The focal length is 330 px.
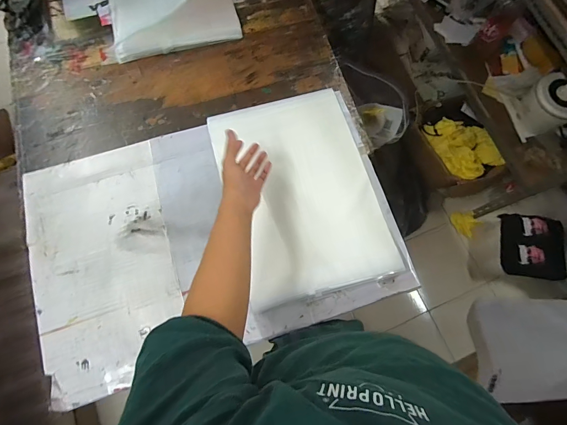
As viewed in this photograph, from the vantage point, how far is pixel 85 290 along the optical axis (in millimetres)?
620

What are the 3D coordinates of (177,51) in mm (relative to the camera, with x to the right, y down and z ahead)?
(-253, -385, 779)

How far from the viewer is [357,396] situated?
234 millimetres

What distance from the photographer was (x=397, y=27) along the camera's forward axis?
1648 mm

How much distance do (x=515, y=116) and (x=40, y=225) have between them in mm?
1442

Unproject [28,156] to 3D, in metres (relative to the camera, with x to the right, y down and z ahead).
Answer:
(-0.538, -0.119, 0.694)

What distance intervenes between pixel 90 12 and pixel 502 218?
4.986ft

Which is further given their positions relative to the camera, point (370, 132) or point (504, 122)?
point (504, 122)

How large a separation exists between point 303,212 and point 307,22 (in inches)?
20.27

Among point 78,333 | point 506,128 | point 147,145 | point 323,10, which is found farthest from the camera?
point 506,128

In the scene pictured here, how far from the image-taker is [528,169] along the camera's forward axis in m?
1.136

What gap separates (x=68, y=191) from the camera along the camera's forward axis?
67.2 cm

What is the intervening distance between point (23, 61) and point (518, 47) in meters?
1.591

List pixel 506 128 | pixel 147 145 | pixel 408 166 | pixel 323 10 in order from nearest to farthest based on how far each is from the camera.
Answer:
pixel 147 145
pixel 323 10
pixel 506 128
pixel 408 166

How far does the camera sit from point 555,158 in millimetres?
1096

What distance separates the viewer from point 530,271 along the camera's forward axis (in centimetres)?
124.3

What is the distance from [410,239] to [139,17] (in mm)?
1348

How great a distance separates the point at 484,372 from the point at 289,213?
64.9 centimetres

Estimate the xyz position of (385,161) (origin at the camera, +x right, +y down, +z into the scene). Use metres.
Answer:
(0.470, -0.233, 1.502)

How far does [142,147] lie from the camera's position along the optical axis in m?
0.704

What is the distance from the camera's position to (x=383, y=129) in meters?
0.939

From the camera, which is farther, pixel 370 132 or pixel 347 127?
pixel 370 132

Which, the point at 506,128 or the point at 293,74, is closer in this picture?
the point at 293,74
